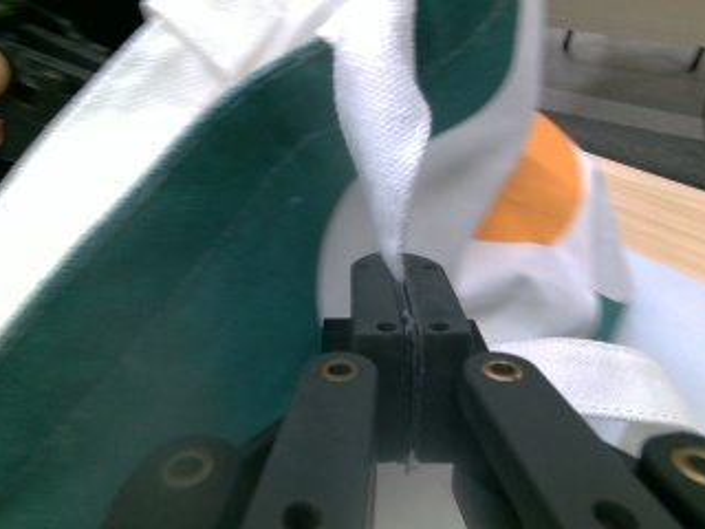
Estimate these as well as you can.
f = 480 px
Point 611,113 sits 1.444 meters from the camera.
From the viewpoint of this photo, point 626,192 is 0.362 meters away.
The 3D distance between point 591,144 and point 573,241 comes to 1.338 meters.
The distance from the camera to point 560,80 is 1.606 meters.
